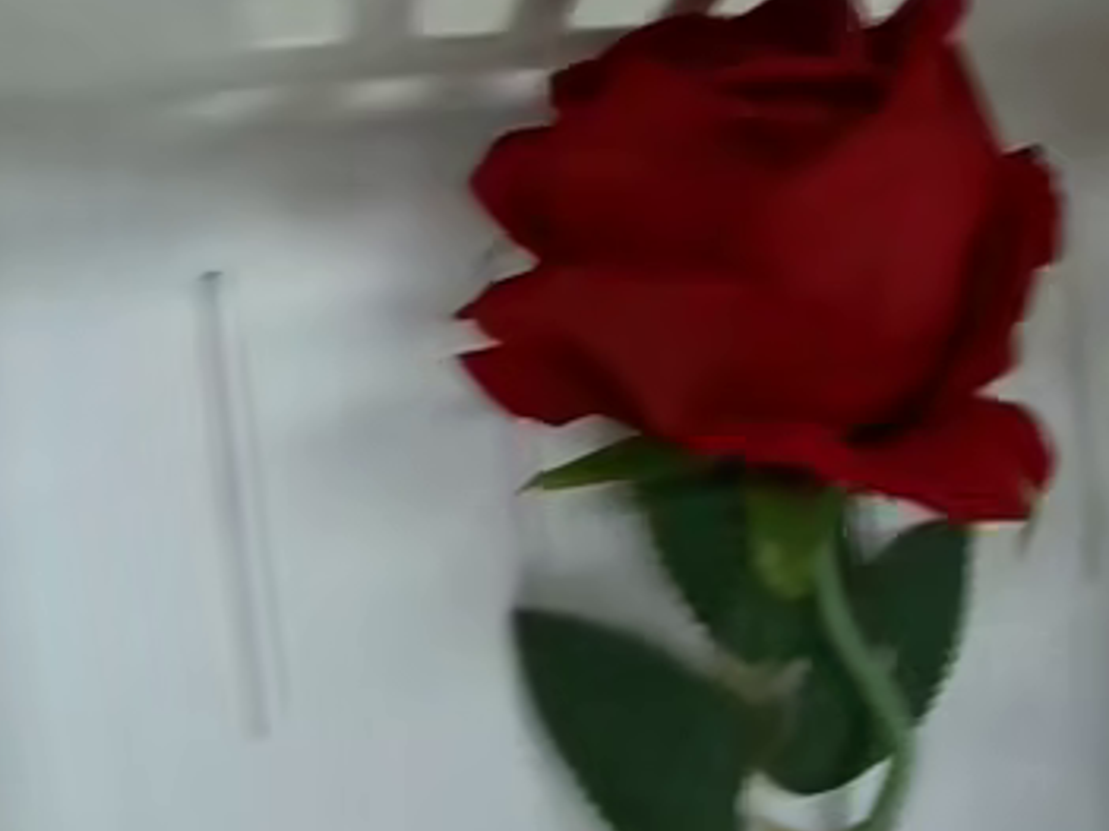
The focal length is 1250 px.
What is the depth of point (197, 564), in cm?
20.3
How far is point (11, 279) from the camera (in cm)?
19.8
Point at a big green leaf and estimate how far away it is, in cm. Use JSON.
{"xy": [665, 759], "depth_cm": 21.2}
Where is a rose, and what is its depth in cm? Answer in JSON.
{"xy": [791, 232], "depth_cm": 17.0}
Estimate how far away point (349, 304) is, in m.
0.209
